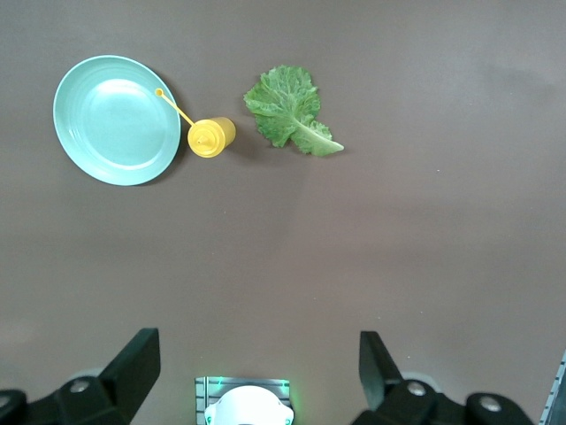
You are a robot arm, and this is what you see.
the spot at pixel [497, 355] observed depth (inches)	27.8
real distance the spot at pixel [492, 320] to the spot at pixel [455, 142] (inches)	14.7
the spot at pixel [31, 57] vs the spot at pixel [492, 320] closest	spot at pixel [31, 57]
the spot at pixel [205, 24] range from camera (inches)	20.6
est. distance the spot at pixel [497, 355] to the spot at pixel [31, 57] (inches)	39.9
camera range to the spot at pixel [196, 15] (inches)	20.4
